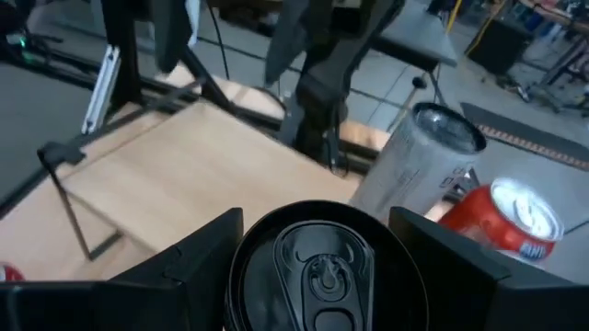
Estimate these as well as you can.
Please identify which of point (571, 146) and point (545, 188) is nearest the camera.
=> Point (545, 188).
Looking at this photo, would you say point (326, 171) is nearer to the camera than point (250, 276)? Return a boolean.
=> False
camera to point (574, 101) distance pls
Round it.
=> Approximately 355 centimeters.
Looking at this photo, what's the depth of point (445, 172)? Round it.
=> Approximately 19 centimeters.
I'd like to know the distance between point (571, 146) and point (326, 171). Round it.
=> Approximately 381 centimeters.
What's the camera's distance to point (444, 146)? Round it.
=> Approximately 18 centimeters.
